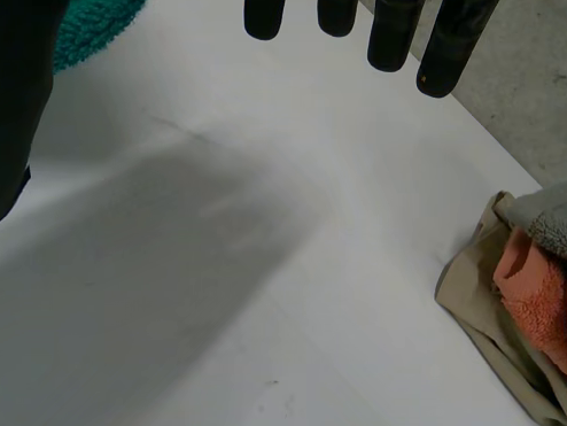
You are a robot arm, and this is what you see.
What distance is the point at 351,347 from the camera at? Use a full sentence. The range from the camera to the point at 351,347 is 24.0 cm.
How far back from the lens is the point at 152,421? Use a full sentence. Measured from the camera, the point at 152,421 is 15.9 cm away.
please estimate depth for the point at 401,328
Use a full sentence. In this image, the depth of the point at 401,328 is roughly 27.4 cm.
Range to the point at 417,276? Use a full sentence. The camera's distance to the point at 417,276 comes out to 31.8 cm.
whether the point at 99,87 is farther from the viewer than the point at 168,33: no
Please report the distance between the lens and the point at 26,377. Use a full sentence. The picture puts the point at 26,377 at a depth of 14.1 cm.
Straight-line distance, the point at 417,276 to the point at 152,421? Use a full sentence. distance from the point at 417,276 to the point at 152,421 is roughly 21.2 cm
